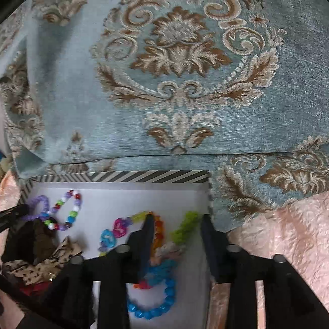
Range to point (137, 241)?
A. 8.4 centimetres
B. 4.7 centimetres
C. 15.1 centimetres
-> A
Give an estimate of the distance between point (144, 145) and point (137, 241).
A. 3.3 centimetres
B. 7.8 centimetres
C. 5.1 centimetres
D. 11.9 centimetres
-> D
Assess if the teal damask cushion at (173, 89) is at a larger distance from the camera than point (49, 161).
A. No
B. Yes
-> A
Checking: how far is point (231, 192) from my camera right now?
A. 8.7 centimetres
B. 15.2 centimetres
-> B
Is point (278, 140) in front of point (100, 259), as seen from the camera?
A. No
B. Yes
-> A
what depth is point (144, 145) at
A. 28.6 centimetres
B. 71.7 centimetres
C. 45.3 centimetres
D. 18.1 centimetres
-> D
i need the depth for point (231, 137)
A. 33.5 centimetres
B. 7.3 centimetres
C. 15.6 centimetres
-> C
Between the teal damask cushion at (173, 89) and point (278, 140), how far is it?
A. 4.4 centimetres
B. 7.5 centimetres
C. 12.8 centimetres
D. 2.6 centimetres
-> C
